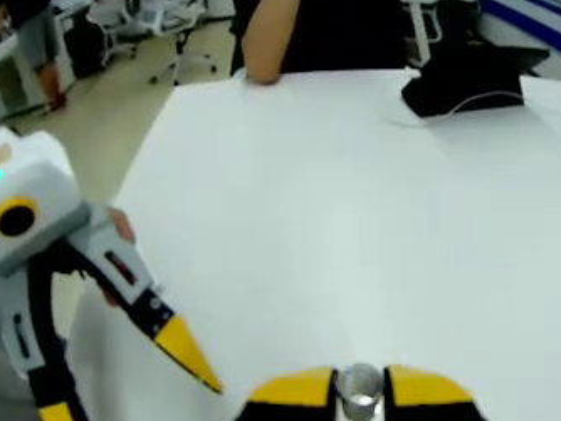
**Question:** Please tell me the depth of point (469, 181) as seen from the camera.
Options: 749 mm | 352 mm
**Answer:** 352 mm

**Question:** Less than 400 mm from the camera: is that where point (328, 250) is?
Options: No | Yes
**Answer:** Yes

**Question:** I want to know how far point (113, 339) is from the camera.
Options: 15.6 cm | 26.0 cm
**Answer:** 26.0 cm

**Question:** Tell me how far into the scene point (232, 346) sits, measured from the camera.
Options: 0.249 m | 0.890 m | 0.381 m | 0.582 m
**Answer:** 0.249 m

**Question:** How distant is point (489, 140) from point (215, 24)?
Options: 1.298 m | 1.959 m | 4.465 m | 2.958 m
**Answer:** 4.465 m

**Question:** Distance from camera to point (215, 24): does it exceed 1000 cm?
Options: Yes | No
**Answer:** No

